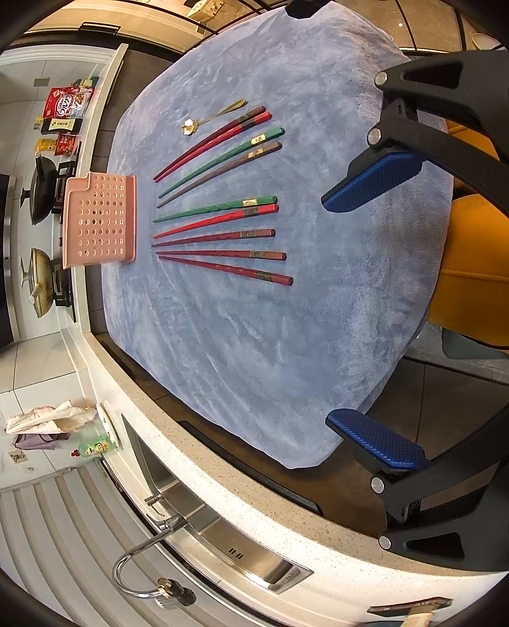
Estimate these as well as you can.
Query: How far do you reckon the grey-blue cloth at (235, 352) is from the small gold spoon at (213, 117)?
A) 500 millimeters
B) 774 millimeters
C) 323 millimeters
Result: C
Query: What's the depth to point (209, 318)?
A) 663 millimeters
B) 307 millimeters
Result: B
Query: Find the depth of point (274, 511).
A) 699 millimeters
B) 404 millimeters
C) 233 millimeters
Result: C
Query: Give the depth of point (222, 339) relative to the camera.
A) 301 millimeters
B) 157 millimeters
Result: A
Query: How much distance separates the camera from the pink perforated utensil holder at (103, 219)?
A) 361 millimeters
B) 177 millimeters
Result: A
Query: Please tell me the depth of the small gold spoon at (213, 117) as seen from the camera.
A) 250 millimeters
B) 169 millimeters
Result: A
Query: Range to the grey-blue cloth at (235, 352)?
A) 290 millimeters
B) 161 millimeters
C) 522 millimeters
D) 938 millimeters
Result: A
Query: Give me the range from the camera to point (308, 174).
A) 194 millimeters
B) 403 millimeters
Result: A
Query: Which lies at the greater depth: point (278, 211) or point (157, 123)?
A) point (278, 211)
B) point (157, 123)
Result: B
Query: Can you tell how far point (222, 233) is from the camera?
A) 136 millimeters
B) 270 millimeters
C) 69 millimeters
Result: B
